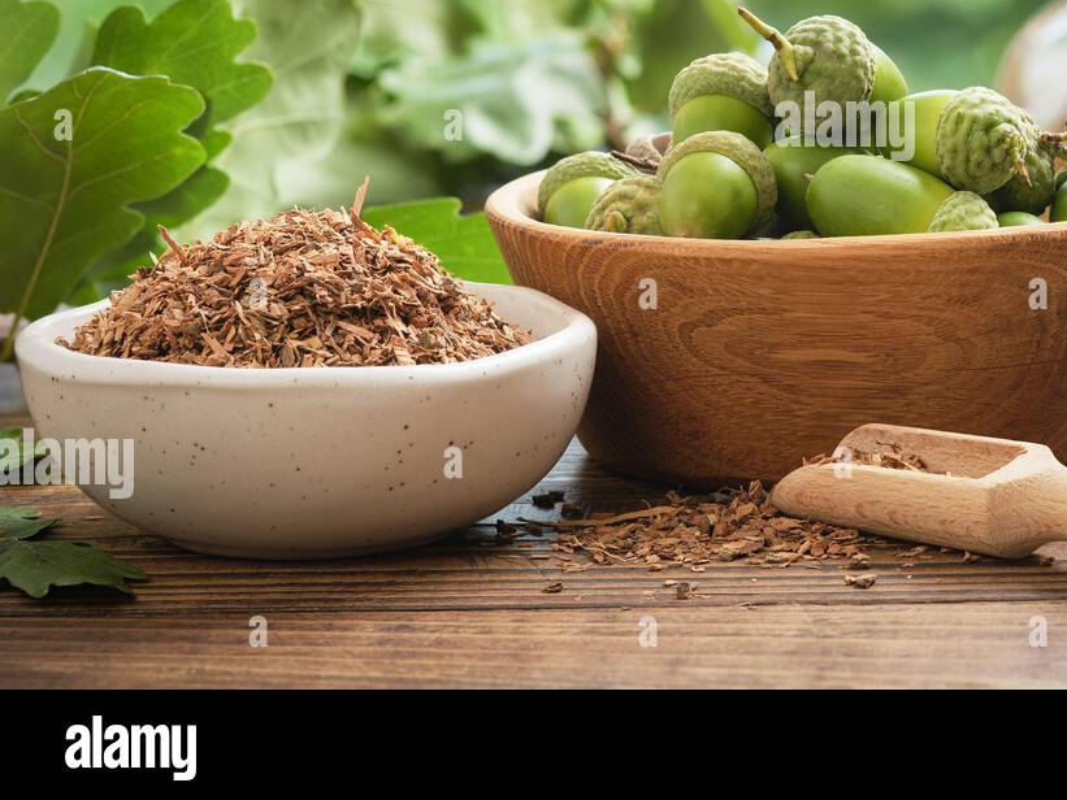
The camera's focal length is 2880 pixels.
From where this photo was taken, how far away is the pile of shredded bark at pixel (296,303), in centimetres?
58 cm
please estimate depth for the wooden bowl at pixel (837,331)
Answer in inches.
24 in
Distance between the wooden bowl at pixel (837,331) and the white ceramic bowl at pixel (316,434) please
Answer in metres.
0.11 m
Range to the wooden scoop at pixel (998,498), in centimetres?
58 cm
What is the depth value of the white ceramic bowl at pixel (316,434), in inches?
22 in
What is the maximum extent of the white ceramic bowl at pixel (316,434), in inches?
4 in
